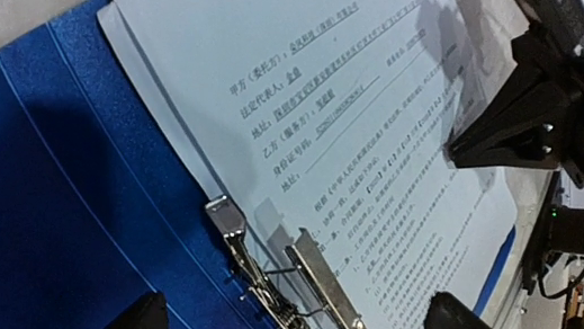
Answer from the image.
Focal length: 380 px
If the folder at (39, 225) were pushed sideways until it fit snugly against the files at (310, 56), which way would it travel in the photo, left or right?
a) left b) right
b
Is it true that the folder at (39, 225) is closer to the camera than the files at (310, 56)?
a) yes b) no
a
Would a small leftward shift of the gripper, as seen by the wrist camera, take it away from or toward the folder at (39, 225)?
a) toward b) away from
a
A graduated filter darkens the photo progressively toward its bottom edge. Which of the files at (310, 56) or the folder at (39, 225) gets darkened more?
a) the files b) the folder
b
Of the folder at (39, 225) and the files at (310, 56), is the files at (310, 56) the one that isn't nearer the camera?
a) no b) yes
b
